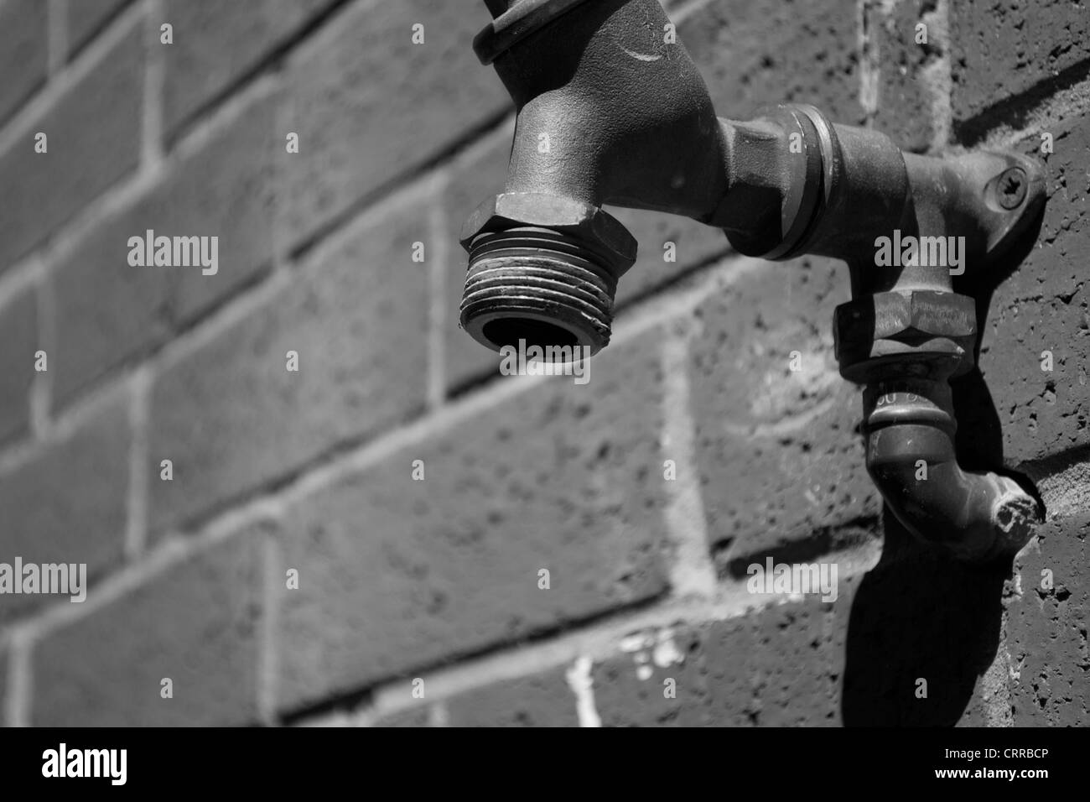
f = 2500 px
the hex nut at pixel 555,221 tip-to-tip length (centimetres): 3.4
width of the threaded hose outlet in scene (centimetres): 3.0
the pipe coupling nut at pixel 905,330 size along longest axis (centimetres): 3.2
line length the hex nut at pixel 555,221 to the threaded hose outlet at pixel 537,291 (centimetres): 1.8
